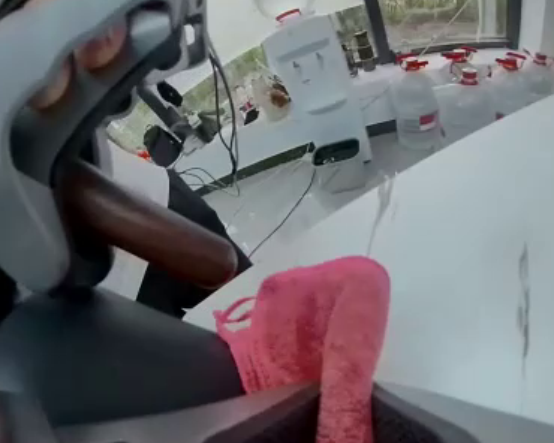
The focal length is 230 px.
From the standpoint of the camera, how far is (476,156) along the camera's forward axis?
18.9 centimetres

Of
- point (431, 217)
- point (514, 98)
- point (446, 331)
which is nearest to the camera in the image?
point (446, 331)

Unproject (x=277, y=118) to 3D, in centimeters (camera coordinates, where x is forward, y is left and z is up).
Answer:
(159.5, 1.7, 71.6)

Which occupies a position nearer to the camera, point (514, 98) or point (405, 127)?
point (514, 98)

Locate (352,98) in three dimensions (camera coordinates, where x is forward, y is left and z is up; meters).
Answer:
(1.098, -0.354, 0.657)

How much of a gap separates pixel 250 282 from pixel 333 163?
1.133 meters

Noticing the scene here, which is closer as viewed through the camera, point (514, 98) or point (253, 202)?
point (514, 98)

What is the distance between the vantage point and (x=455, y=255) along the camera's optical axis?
5.85 inches

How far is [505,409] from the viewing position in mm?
66

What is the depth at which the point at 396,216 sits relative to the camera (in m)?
0.201

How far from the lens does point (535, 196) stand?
130mm

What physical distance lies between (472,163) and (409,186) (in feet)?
0.257

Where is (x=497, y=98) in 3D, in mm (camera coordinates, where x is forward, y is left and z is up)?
(676, -921, 633)

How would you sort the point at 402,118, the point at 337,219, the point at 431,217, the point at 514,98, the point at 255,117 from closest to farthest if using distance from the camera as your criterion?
1. the point at 431,217
2. the point at 337,219
3. the point at 514,98
4. the point at 402,118
5. the point at 255,117

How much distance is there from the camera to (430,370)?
0.113 meters

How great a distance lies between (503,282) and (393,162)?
4.341 ft

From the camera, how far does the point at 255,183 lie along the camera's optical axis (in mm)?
1897

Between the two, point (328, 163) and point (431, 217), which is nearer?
point (431, 217)

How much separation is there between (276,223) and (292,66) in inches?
35.04

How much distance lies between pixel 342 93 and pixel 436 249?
1.155 m

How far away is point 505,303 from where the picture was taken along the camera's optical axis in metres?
0.106

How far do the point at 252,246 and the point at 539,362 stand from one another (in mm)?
1471

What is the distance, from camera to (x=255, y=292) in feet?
0.776
